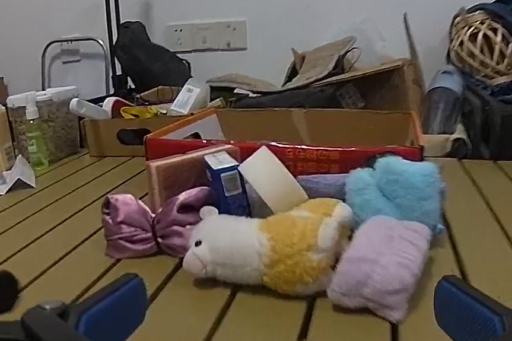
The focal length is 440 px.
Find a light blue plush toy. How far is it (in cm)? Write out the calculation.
Pixel: (401, 189)
Edge pixels: (345, 187), (442, 197)
Apparent size = sqrt((442 - 345)**2 + (197 - 187)**2) = 98 px
True size ~ 8.4 cm
Distance = focal length * true size / apparent size = 440 * 8.4 / 98 = 37.7 cm
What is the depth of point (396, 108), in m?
0.832
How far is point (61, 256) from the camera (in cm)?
37.2
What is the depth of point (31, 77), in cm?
138.6
